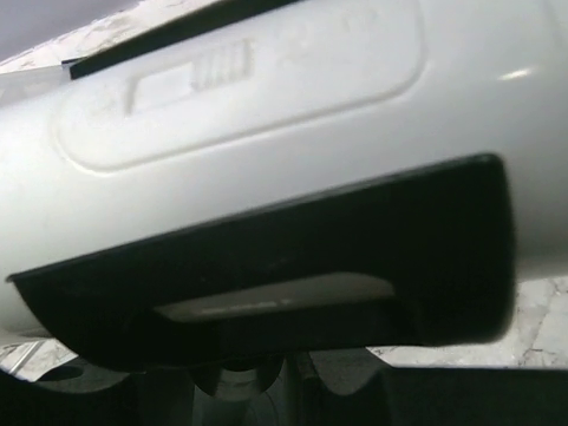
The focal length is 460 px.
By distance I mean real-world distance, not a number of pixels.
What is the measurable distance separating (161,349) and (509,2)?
0.200 ft

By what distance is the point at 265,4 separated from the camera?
0.201 feet

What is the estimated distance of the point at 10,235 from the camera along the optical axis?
0.197 feet

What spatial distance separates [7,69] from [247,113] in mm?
555

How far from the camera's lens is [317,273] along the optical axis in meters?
0.056

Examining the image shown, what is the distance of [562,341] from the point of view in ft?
0.789

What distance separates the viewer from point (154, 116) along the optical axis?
2.21 inches

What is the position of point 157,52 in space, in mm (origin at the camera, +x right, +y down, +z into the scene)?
(-17, -21, 61)

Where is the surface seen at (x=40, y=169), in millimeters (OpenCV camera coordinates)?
(-32, -6, 59)

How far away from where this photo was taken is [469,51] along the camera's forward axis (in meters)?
0.048

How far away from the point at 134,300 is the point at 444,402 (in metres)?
0.042

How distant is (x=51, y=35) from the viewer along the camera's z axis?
534mm

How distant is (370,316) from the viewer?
6.3cm

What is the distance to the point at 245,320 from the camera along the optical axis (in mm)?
65

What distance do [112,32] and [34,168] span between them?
52.1cm

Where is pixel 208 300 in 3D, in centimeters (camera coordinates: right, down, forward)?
(-1.0, 1.1, 6.0)

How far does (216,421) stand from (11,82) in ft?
1.147

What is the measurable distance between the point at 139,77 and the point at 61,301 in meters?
0.032
